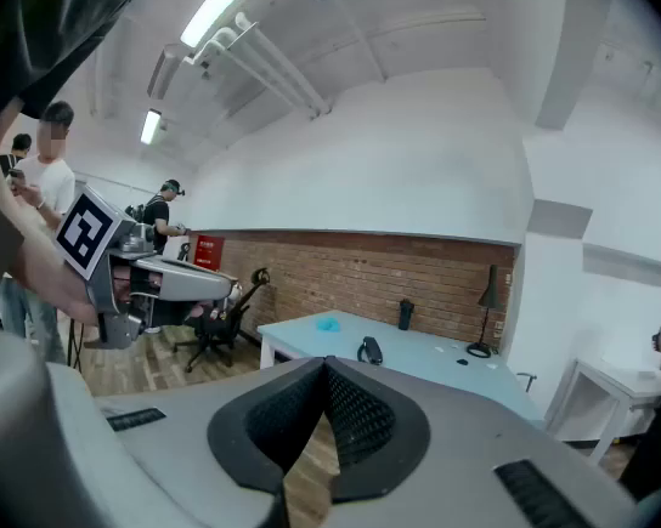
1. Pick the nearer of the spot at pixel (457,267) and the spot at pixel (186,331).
The spot at pixel (457,267)
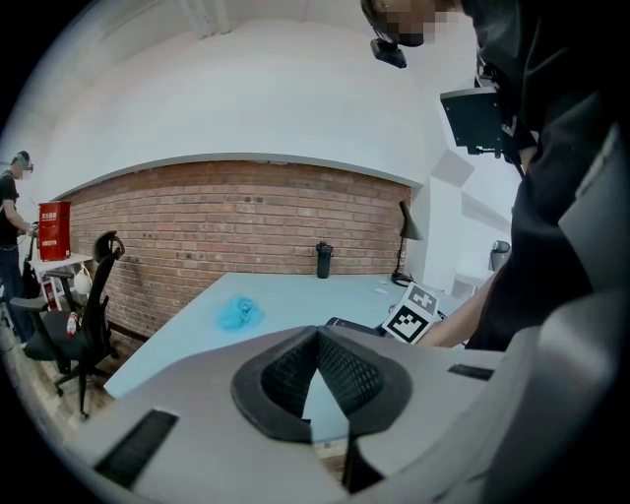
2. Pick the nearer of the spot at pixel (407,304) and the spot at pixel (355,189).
The spot at pixel (407,304)
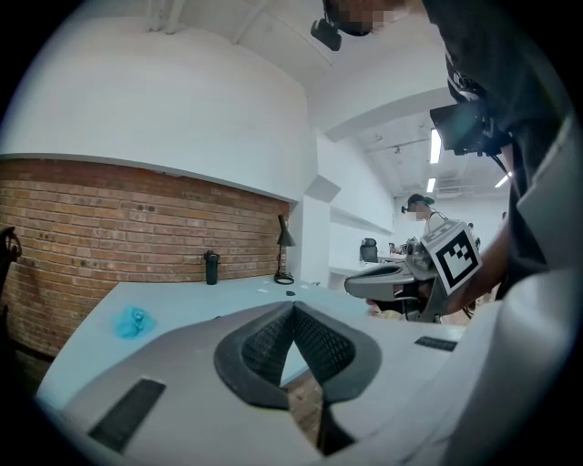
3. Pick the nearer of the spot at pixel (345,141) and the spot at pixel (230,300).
The spot at pixel (230,300)
